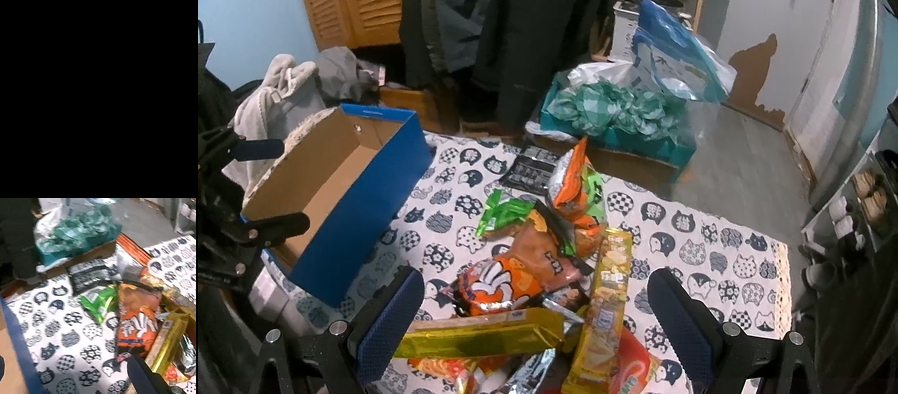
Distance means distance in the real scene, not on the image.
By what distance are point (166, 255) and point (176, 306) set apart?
21.8 centimetres

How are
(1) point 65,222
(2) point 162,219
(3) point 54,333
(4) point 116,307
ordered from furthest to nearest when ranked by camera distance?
(2) point 162,219 > (1) point 65,222 > (4) point 116,307 > (3) point 54,333

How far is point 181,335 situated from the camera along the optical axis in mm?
261

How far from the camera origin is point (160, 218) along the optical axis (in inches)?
56.63

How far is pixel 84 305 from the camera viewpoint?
0.351 m

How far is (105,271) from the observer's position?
0.407 metres

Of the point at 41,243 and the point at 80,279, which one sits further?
the point at 41,243

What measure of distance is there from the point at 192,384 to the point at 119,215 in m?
0.555

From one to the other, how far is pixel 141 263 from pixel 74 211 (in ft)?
1.534

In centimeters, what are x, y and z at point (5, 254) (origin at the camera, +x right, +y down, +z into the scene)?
(-35.9, -17.6, 56.9)

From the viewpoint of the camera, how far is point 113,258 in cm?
46.3

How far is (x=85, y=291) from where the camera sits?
0.411 m

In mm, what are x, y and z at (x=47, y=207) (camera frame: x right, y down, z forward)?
(-217, -431, 685)

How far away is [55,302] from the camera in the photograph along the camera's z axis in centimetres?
37.4

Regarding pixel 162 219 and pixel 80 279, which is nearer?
pixel 80 279

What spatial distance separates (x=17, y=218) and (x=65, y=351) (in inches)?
15.79

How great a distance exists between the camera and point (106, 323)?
0.360m

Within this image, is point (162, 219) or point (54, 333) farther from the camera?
point (162, 219)

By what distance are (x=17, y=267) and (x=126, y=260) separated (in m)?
0.363

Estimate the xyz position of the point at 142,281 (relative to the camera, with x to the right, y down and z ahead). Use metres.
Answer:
(0.098, -0.033, 0.354)

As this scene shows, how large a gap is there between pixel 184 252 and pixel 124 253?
321 millimetres

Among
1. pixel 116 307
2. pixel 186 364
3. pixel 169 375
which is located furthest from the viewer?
pixel 116 307

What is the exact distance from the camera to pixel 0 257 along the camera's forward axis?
1.825 feet
